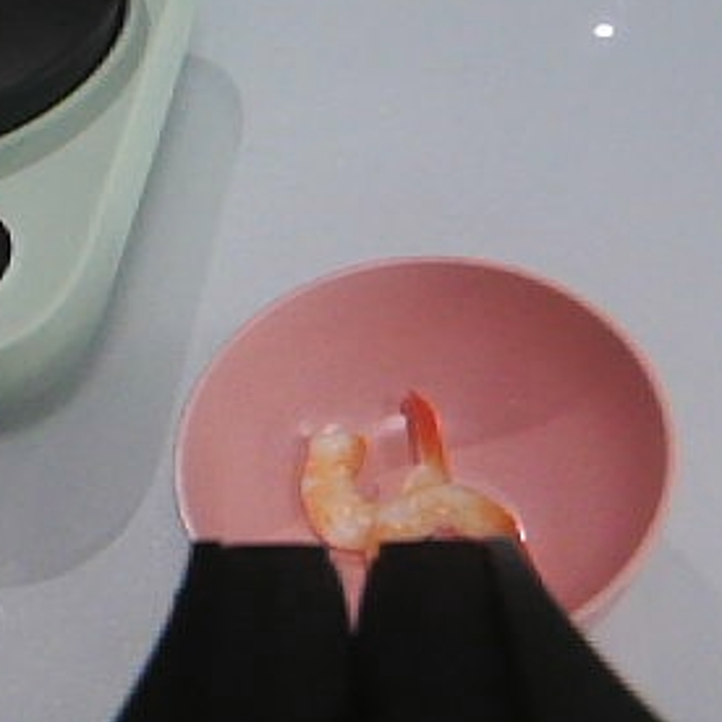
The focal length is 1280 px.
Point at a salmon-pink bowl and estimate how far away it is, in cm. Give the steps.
Position in the image: (542, 391)
Endpoints: (205, 370), (670, 471)
Span in pixels = √((670 − 205)² + (471 − 370)²) = 476 px
Physical span ≈ 13.2 cm
Depth = focal length × physical span ÷ span in pixels = 1280 × 13.2 ÷ 476 = 35.5 cm
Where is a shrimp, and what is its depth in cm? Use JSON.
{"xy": [432, 503], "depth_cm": 38.1}
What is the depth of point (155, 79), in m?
0.483
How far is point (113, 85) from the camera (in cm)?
47.1
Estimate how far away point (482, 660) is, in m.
0.091
